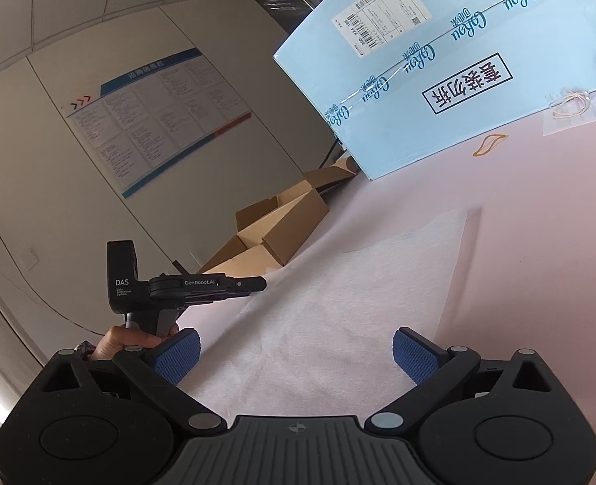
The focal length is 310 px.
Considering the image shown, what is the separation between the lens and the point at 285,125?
2.357 m

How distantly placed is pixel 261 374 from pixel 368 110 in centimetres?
38.9

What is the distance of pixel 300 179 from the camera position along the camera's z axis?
2313 millimetres

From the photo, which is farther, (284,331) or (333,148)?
(333,148)

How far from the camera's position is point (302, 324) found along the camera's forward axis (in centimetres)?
26.6

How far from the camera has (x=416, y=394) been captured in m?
0.063

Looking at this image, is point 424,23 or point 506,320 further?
point 424,23

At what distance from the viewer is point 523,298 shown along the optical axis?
4.90 inches

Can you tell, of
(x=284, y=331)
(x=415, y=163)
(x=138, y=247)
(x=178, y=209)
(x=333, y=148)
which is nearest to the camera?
(x=284, y=331)

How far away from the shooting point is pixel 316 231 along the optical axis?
487 millimetres

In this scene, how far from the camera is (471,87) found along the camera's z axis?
31.5 cm

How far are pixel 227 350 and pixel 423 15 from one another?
1.526 feet

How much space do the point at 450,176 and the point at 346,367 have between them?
0.790 ft

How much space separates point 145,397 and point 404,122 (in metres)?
0.453

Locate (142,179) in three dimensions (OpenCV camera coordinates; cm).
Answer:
(-89.2, -37.0, 160.4)

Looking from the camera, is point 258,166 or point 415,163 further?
point 258,166

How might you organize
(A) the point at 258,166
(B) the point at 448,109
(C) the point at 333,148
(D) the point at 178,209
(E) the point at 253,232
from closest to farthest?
(B) the point at 448,109 → (E) the point at 253,232 → (D) the point at 178,209 → (A) the point at 258,166 → (C) the point at 333,148

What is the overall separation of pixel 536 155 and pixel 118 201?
1.769m

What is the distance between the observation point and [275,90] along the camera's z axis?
237.7cm

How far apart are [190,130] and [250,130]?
0.464m

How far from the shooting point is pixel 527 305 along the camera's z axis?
12.0cm

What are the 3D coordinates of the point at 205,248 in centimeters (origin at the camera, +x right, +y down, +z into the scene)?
(-53.4, 3.5, 174.8)

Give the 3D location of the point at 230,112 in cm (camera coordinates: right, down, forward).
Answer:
(-48.0, -93.9, 206.8)
